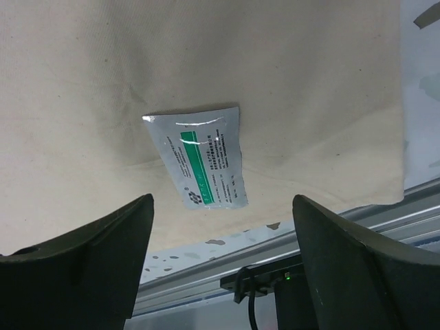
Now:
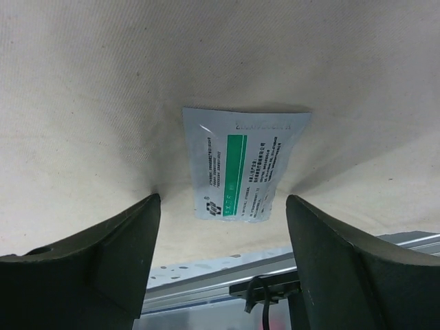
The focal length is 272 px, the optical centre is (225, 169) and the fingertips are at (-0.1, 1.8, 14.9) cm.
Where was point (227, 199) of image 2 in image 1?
[201, 187]
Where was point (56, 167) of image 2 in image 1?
[50, 147]
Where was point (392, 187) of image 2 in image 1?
[342, 162]
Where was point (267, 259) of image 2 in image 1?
[252, 247]
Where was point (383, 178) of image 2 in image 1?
[331, 154]
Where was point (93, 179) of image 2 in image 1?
[81, 158]
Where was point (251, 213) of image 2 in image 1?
[226, 198]
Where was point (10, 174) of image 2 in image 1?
[12, 155]
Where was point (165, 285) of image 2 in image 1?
[159, 279]
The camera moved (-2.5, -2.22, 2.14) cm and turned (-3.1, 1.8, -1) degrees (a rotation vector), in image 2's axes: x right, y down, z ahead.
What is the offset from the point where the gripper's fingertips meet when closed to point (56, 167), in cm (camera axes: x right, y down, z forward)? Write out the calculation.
Match in image 1: (50, 147)
Lens distortion: small
Corrected for the turn = (50, 147) rotated by (3.1, -1.8, 1) degrees = (37, 128)
Shift in y = 128 - 167 = -39 px
Pixels from centre = 128 - 169 = -41 px
Depth = (focal length · move down - pixels from centre · move ahead) / shift = (272 · (-2.22) - (-41) · 2.14) / (-39) = (-603.84 - (-87.74)) / (-39) = -516.1 / (-39) = 13.2 cm
Right of the camera = (x - centre x) · depth / focal length = (56 - 225) · 13.2 / 272 = -8.2 cm
Down from the camera = (y - centre y) · depth / focal length = (167 - 169) · 13.2 / 272 = -0.1 cm
From the fingertips = (right, down, depth) - fingertips = (-8.2, -0.1, 13.2) - (-0.1, 1.8, 14.9) = (-8.1, -1.9, -1.7) cm
Between the fingers? no
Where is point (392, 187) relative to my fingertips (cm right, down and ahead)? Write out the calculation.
Match in image 1: (342, 162)
Lens distortion: small
Corrected for the turn = (342, 162) rotated by (3.1, -1.8, 1) degrees = (333, 149)
Shift in x = 333 - 392 = -59 px
Pixels from centre = 333 - 225 = 108 px
Depth = (focal length · move right - pixels from centre · move ahead) / shift = (272 · (-2.5) - 108 · 2.14) / (-59) = (-680 - 231.12) / (-59) = -911.12 / (-59) = 15.4 cm
Right of the camera = (x - centre x) · depth / focal length = (392 - 225) · 15.4 / 272 = 9.5 cm
Down from the camera = (y - centre y) · depth / focal length = (187 - 169) · 15.4 / 272 = 1.0 cm
From the fingertips = (right, down, depth) - fingertips = (9.5, 1.0, 15.4) - (-0.1, 1.8, 14.9) = (9.6, -0.8, 0.5) cm
Between the fingers? no
